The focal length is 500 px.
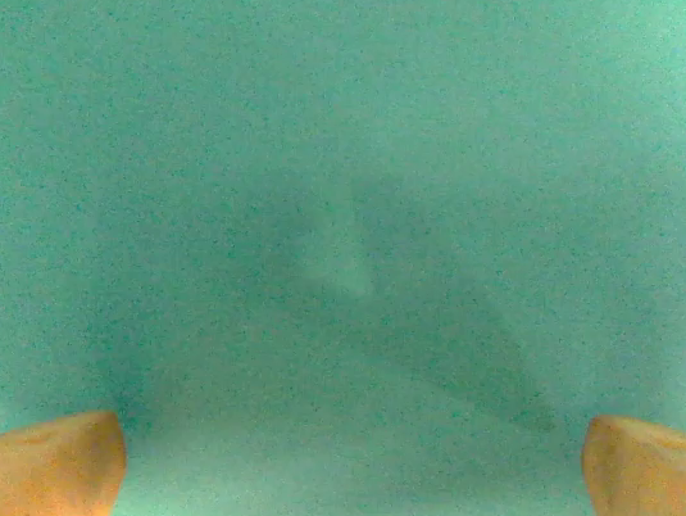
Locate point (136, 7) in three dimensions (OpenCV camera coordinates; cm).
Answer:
(-3.6, -4.3, 8.5)

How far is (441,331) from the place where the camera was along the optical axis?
0.306 feet

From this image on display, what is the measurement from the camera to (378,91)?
0.086 m

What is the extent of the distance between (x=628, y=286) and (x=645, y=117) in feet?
0.099

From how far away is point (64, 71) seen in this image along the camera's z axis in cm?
8.7

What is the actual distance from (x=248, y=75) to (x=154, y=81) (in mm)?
17

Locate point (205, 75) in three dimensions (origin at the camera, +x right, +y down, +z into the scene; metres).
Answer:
(-0.024, -0.032, 0.087)

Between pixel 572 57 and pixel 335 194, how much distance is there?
47 millimetres

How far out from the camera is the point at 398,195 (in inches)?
3.52

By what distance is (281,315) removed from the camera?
0.306ft

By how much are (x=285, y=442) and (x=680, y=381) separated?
0.076 meters

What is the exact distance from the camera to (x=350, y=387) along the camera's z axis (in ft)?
0.313

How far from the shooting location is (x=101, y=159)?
0.293 ft

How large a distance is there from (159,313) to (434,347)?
52mm

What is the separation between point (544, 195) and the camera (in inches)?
3.49

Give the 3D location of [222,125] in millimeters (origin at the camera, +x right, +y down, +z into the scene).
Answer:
(-21, -23, 88)

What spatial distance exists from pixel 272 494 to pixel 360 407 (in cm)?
2.6

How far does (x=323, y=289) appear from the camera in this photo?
92mm
